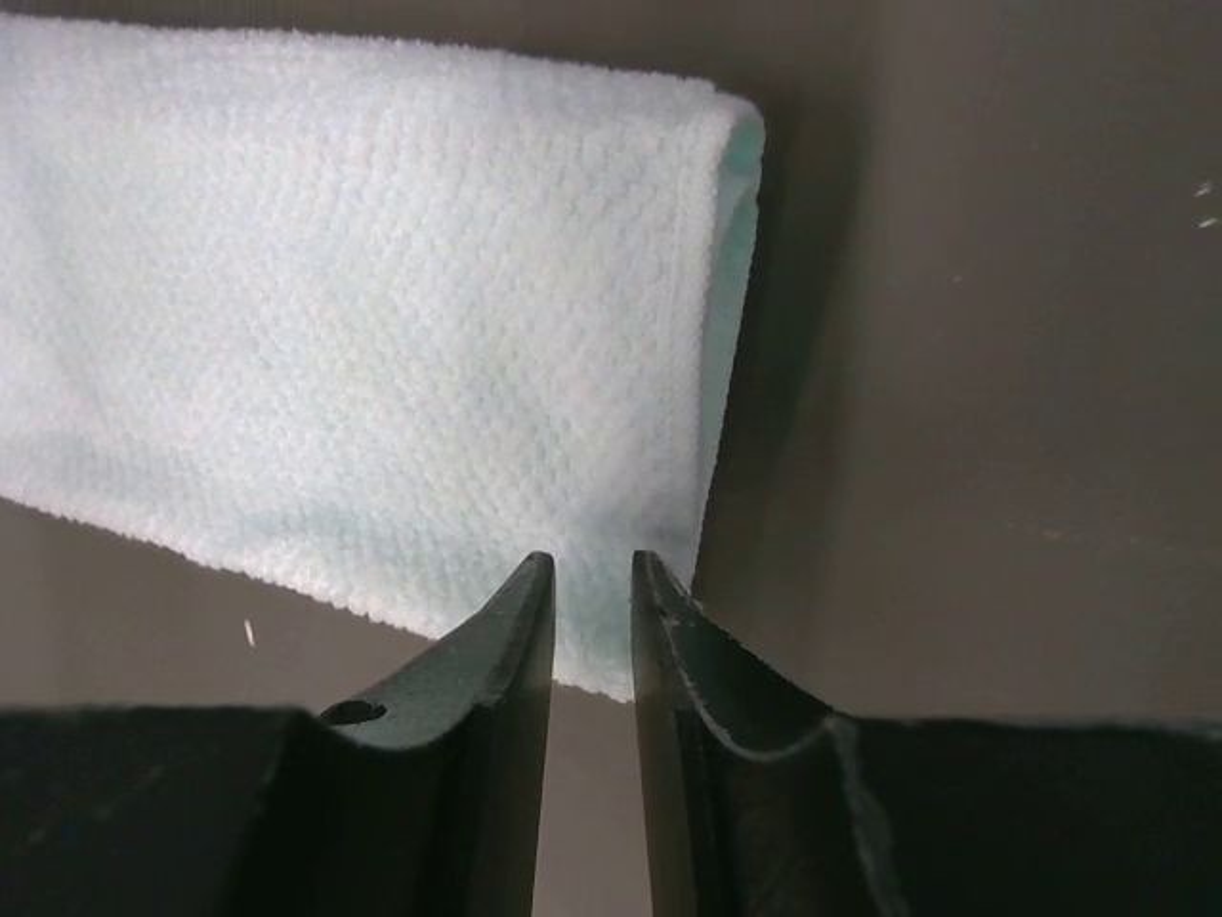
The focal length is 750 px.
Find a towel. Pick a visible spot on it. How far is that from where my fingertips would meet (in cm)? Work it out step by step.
Where the fingertips would meet: pixel (592, 566), depth ≈ 14.9 cm
Towel: pixel (371, 314), depth ≈ 16.1 cm
Ahead = object depth - fingertip depth = 16.1 - 14.9 = 1.2 cm
Right of the fingertips ≈ -4.8 cm
Down from the fingertips ≈ -5.3 cm
Straight-line distance = √(ahead² + right² + down²) = √(1.2² + (-4.8)² + (-5.3)²) = 7.3 cm
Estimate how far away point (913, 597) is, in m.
0.15
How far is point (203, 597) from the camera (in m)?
0.23
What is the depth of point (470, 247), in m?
0.15
